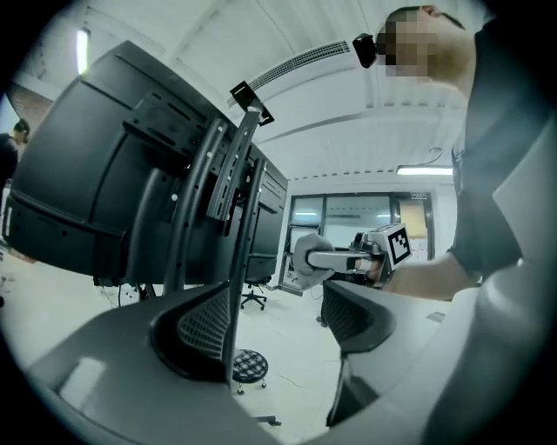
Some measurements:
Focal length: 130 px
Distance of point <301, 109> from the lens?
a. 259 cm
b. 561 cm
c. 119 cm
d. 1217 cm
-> c
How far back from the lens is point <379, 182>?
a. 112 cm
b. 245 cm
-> b
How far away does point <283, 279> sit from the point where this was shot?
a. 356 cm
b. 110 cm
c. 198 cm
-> a
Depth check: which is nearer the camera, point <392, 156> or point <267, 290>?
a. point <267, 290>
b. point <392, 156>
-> b
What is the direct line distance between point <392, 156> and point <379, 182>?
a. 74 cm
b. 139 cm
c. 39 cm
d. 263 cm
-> a
